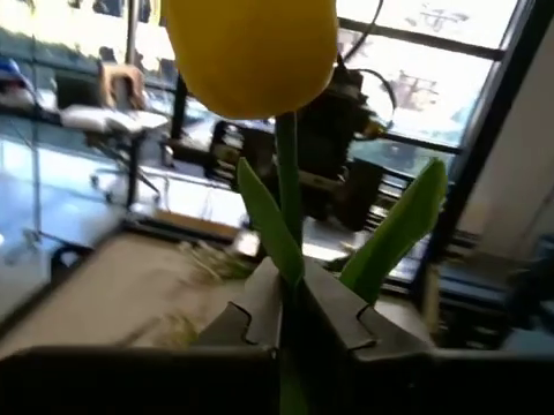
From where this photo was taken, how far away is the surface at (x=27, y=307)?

0.578m

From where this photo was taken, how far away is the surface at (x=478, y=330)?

0.918m

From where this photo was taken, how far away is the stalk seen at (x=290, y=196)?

0.107m

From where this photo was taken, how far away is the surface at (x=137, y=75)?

3.060m

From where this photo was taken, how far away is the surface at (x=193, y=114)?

1.282m

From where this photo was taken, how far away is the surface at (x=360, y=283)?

0.110m

